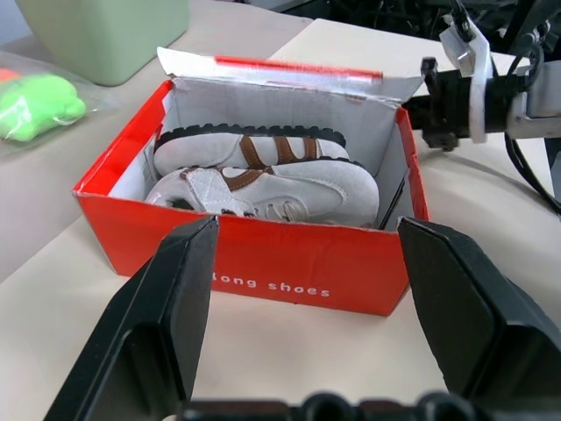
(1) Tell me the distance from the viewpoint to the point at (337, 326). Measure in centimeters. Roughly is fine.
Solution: 22
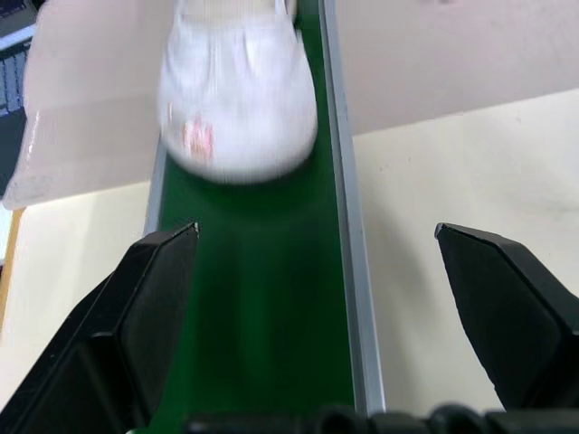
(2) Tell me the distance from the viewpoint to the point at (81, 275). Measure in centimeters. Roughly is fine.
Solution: 21
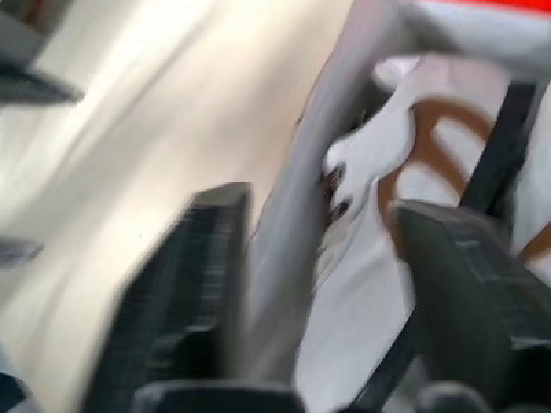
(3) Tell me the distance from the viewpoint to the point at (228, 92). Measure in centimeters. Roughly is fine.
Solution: 33
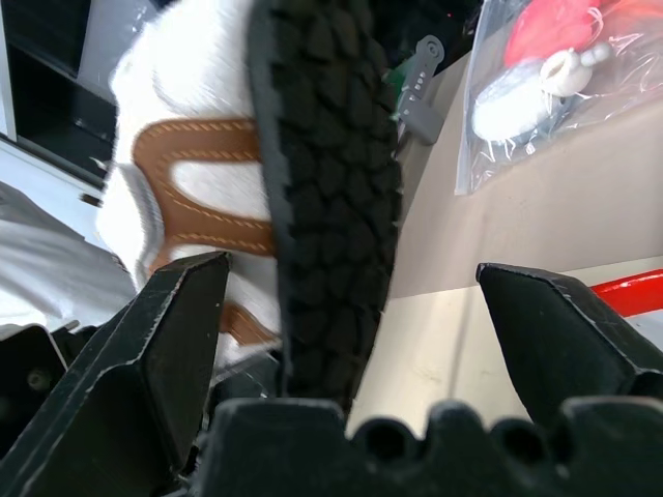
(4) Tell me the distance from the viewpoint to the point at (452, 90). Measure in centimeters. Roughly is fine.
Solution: 55
